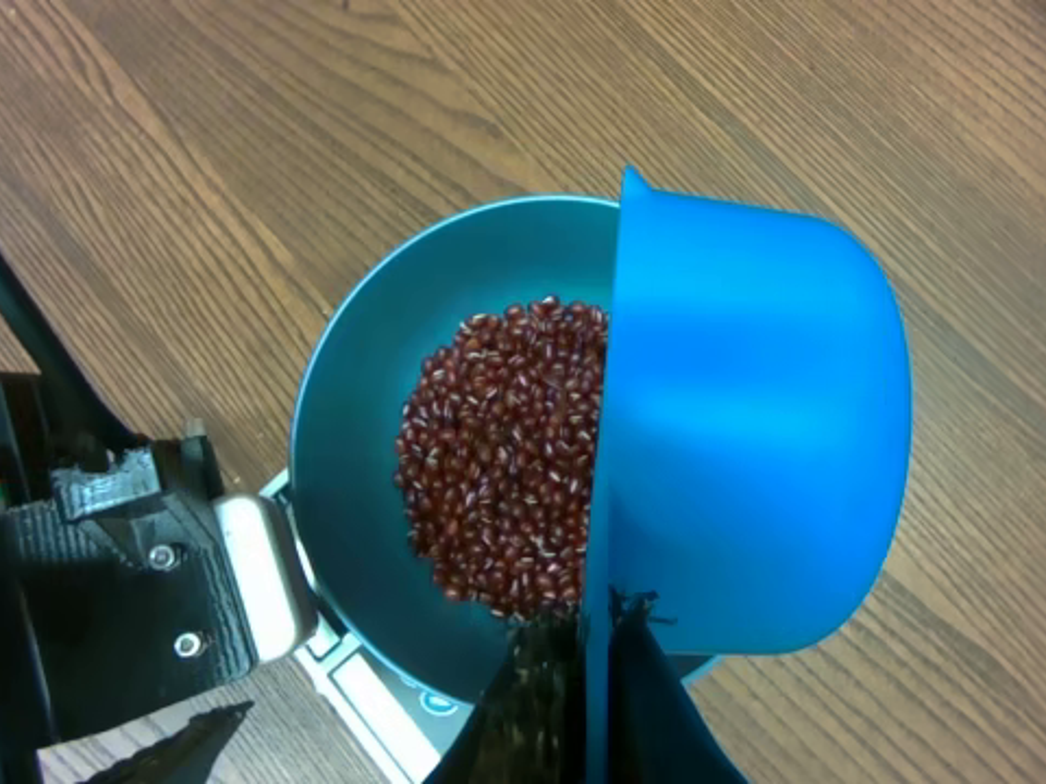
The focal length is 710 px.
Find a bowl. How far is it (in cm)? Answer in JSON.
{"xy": [358, 438], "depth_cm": 25.8}
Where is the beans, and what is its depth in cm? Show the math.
Location: (502, 480)
Edge pixels: (480, 602), (511, 307)
Apparent size = √((511 - 480)² + (602 - 307)²) = 297 px
Real size ≈ 11.5 cm
Distance = focal length · real size / apparent size = 710 · 11.5 / 297 = 27.5 cm
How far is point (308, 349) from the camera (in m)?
0.34
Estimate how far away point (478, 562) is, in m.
0.27
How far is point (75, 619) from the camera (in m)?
0.15
